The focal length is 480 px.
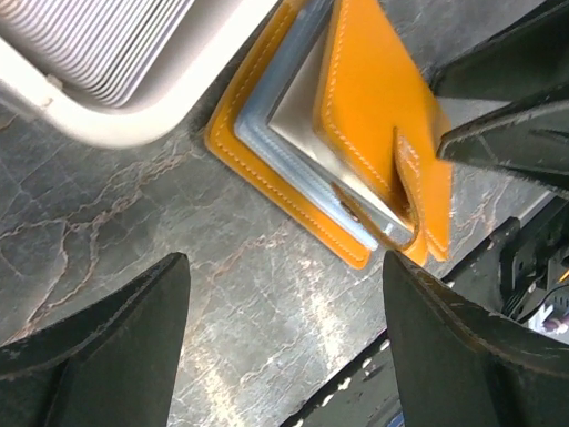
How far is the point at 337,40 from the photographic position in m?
0.140

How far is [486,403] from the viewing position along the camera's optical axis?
0.071 meters

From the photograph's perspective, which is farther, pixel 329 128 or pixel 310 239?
pixel 310 239

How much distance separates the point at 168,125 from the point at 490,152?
146 mm

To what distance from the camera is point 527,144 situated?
0.603 ft

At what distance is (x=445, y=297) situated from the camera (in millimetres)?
104

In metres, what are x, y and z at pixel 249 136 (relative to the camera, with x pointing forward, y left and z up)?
(0.154, 0.011, 0.025)

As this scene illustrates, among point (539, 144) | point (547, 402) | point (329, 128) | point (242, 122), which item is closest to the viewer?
point (547, 402)

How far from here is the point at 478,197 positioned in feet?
0.925

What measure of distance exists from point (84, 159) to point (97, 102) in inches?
2.37

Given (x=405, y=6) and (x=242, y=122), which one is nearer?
(x=242, y=122)

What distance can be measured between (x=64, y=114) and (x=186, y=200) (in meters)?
0.087

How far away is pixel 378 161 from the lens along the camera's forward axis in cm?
15.0

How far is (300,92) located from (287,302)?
3.66 inches

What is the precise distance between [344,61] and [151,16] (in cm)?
7.1

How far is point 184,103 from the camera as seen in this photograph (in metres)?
0.087

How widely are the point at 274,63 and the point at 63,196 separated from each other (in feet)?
0.250

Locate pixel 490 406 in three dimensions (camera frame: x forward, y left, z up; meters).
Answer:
(0.069, -0.030, -0.028)

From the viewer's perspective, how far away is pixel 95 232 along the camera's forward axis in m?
0.145

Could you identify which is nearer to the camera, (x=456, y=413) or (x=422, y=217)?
(x=456, y=413)

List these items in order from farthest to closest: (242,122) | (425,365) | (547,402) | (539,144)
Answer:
1. (539,144)
2. (242,122)
3. (425,365)
4. (547,402)

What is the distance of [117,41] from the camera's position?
0.081 metres

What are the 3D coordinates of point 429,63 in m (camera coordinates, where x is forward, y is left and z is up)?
(0.222, -0.068, 0.070)
